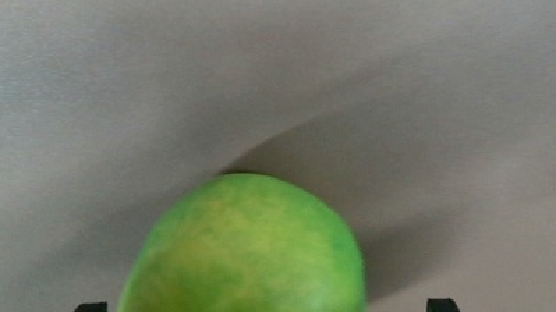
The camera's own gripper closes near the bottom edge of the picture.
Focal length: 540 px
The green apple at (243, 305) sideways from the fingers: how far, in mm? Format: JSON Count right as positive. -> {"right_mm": -6}
